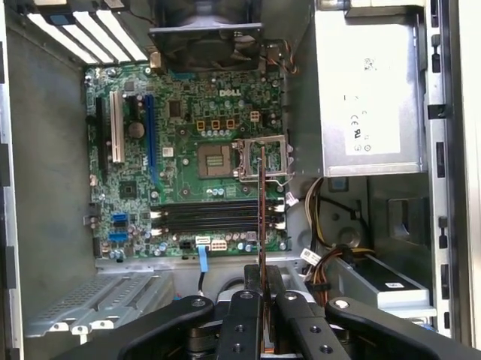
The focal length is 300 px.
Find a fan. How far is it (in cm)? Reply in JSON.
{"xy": [203, 37], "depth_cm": 25.0}
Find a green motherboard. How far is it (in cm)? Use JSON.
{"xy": [174, 168], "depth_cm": 37.1}
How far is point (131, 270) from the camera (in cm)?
38.1
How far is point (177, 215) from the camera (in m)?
0.37
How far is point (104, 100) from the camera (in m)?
0.37
